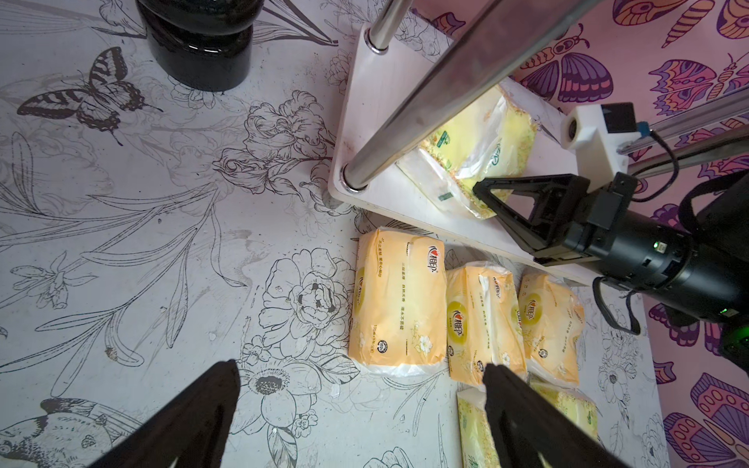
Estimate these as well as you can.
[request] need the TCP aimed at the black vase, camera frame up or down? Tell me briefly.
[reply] Should be up.
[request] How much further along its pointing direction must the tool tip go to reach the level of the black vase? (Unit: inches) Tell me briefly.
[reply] Approx. 7.3 inches.
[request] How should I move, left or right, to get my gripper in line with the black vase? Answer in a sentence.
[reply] That's left.
